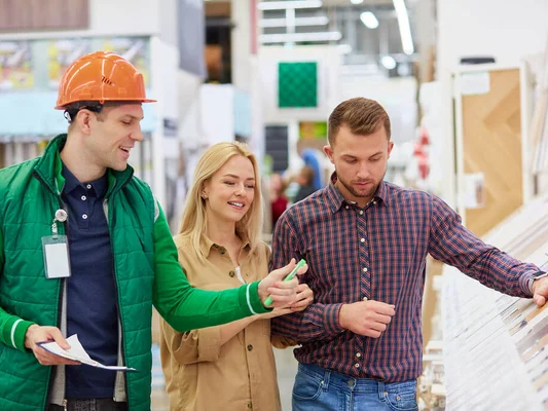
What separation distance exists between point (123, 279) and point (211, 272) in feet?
1.44

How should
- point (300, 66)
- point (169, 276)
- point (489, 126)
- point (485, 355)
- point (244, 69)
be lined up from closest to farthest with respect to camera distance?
1. point (485, 355)
2. point (169, 276)
3. point (489, 126)
4. point (244, 69)
5. point (300, 66)

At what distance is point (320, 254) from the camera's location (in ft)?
8.06

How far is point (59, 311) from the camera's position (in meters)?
2.28

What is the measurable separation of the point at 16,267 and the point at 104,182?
356mm

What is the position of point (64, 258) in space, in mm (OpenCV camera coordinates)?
(-579, 146, 2275)

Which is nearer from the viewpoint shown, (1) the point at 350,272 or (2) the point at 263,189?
(1) the point at 350,272

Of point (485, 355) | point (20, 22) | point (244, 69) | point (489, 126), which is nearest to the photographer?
point (485, 355)

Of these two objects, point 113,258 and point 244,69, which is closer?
point 113,258

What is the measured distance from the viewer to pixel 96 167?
2.39 metres

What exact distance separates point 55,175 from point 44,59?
209 inches

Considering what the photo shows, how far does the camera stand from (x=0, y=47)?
7382 mm

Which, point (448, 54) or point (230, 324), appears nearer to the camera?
point (230, 324)

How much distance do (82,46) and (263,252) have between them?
504 cm

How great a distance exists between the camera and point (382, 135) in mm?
2354

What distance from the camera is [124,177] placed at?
7.97 feet

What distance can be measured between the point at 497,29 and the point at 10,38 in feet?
15.3

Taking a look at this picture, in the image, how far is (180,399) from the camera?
2.72 meters

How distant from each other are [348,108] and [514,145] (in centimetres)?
405

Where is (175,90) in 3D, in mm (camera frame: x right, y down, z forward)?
(-949, -1103, 7931)

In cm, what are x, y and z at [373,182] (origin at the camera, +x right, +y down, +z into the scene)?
(28, -7, 235)

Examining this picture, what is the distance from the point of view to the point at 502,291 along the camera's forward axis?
7.80 ft

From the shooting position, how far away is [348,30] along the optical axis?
2681cm
